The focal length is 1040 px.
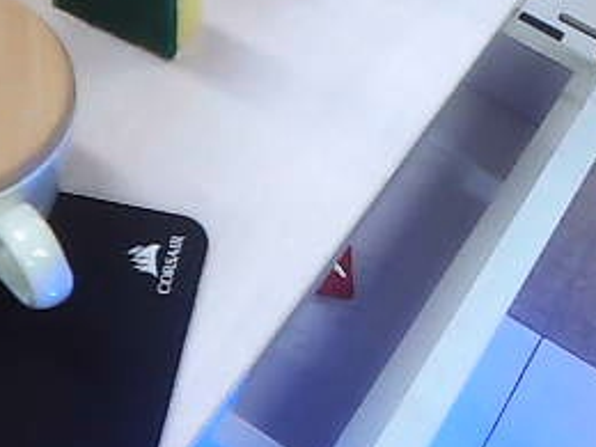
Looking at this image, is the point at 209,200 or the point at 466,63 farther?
the point at 466,63

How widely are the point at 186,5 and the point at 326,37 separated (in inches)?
3.13

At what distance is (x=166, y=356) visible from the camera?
17.10 inches

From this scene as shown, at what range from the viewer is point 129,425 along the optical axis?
41.8 cm

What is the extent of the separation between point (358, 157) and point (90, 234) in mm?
133

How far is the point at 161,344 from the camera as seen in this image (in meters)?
0.437

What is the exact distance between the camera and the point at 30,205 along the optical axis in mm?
401

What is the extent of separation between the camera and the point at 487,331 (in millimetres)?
494

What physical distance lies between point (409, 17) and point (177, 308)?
21.2 cm

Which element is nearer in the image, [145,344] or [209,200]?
[145,344]

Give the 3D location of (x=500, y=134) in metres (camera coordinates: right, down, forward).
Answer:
(0.116, -0.051, 0.589)

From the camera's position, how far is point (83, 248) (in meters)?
0.455

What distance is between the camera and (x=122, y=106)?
0.502m

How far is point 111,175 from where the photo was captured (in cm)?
48.1

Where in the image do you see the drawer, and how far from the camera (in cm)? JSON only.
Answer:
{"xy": [477, 287], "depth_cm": 50.3}

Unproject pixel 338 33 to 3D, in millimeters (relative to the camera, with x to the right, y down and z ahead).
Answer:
(21, -100, 541)

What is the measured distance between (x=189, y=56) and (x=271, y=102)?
0.050 m

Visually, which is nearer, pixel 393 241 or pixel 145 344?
pixel 145 344
